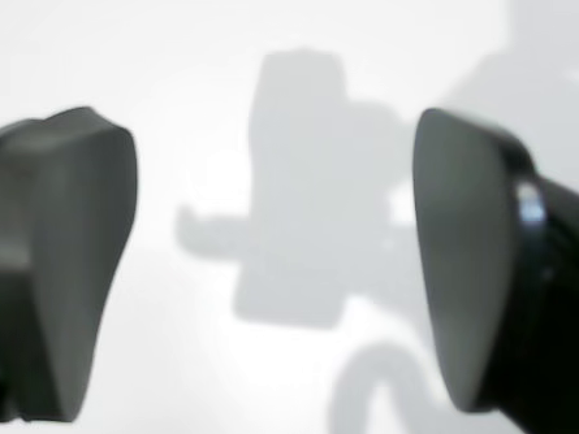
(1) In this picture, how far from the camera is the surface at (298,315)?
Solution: 8.5 in
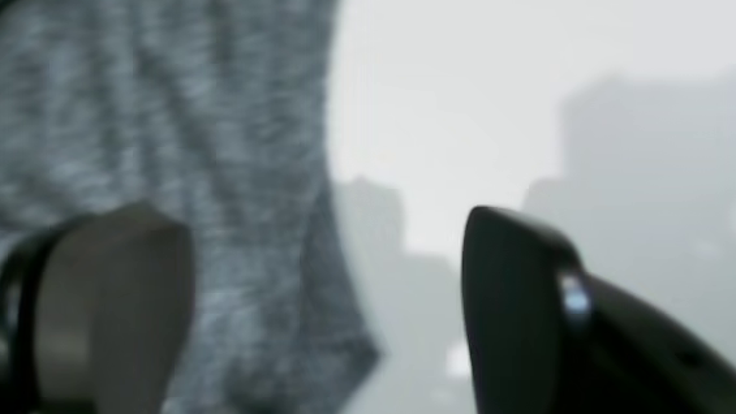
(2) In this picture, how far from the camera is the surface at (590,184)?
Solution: 8.1 in
